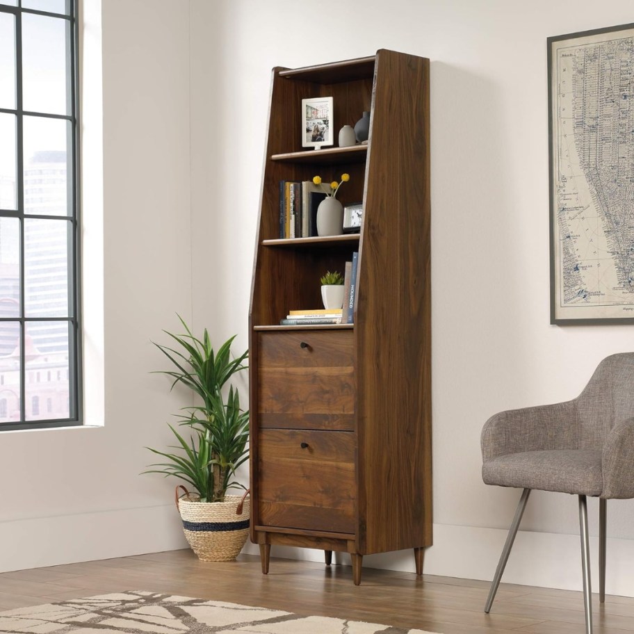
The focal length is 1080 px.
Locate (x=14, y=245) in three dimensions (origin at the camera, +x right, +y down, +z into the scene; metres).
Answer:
(-1.31, -0.31, 4.70)

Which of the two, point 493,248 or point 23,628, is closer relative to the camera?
point 23,628

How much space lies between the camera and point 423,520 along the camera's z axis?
13.8ft

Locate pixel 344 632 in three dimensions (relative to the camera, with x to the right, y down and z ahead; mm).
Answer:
(80, 922, 3172)

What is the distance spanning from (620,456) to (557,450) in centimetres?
47

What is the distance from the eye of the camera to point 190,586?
13.1 feet

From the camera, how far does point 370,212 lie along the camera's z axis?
401 cm

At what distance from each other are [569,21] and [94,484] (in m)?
2.73

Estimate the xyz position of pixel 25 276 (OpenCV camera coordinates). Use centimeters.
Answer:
(-127, -18, 473)

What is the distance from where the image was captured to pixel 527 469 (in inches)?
128

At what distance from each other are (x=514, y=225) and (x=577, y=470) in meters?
1.26

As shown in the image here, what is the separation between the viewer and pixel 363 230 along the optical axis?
13.0ft

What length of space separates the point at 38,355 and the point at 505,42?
237 cm

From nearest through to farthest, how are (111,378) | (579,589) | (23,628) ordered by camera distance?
(23,628)
(579,589)
(111,378)

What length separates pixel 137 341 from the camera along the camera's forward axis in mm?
4945

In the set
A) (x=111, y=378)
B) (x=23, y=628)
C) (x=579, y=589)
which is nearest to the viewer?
(x=23, y=628)

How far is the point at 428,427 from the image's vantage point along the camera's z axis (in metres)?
4.27

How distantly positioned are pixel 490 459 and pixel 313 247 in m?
1.38

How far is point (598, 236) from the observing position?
154 inches

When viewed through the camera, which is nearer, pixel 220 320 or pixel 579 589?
pixel 579 589

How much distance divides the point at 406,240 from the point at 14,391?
1.81 metres

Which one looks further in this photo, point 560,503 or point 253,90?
point 253,90

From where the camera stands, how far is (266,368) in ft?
14.0
